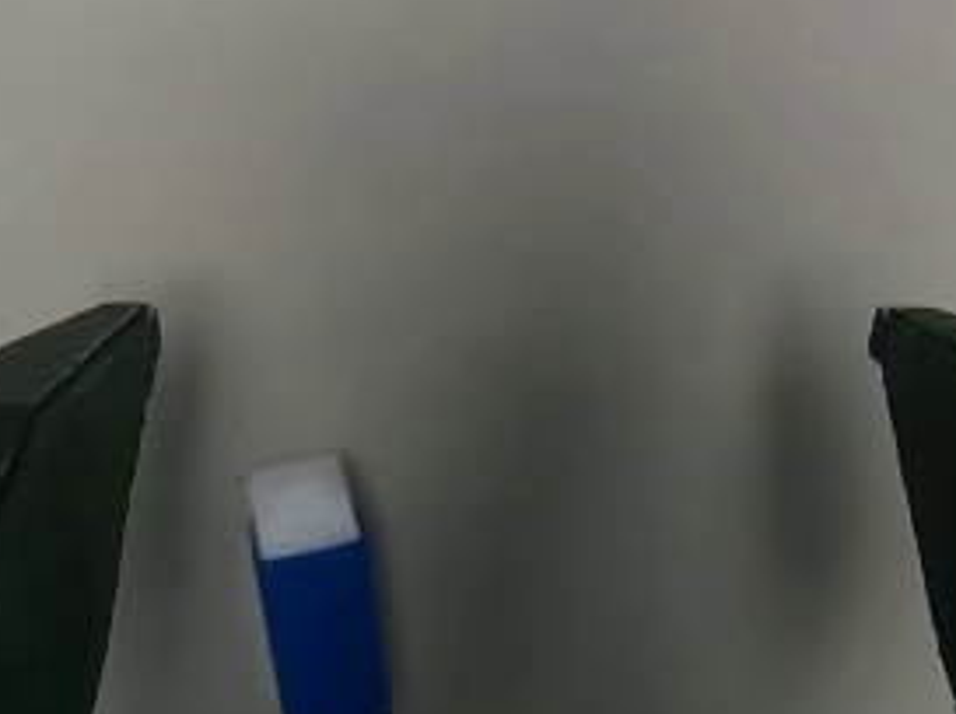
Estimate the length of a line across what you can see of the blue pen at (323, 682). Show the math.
Physical span ≈ 1.3 cm
Edges: (278, 691), (385, 672)
Span in pixels = √((385 - 278)² + (691 - 672)²) = 109 px
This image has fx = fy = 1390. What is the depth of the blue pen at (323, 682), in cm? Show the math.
Distance from the camera = focal length × physical span / span in pixels = 1390 × 1.3 / 109 = 16.6 cm
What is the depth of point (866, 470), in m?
0.182
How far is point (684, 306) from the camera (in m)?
0.172
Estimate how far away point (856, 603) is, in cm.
18.7
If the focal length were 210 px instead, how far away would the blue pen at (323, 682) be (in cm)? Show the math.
Distance from the camera = focal length × physical span / span in pixels = 210 × 1.3 / 109 = 2.5 cm
